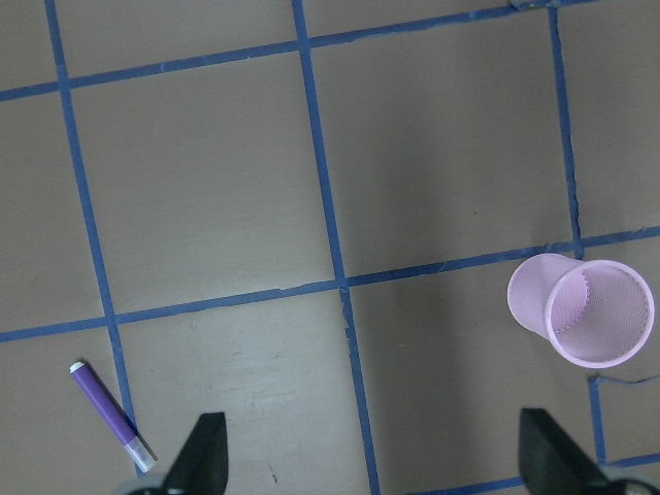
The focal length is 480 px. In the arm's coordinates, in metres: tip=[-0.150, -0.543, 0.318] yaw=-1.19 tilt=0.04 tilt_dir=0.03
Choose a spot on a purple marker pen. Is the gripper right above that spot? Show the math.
Purple marker pen: at (78, 370)
Where the gripper would land: (343, 282)
Error right in the picture ≈ -0.271 m
Error up in the picture ≈ -0.084 m
Picture right, in the arm's axes = (cos(yaw), sin(yaw)) = (cos(-1.19), sin(-1.19)) = (0.372, -0.928)
Picture up, in the arm's axes = (-sin(yaw), cos(yaw)) = (0.928, 0.372)
Move = error right × picture right + error up × picture up = -0.271 × (0.372, -0.928) + (-0.084) × (0.928, 0.372) = (-0.179, 0.220) m
New position = tip + move = (-0.150, -0.543) + (-0.179, 0.220) = (-0.329, -0.323) m
Distance to move = √((-0.179)² + 0.220²) = 0.284 m
Lined up (within 0.02 m)? 0.284 ≥ 0.02, so no
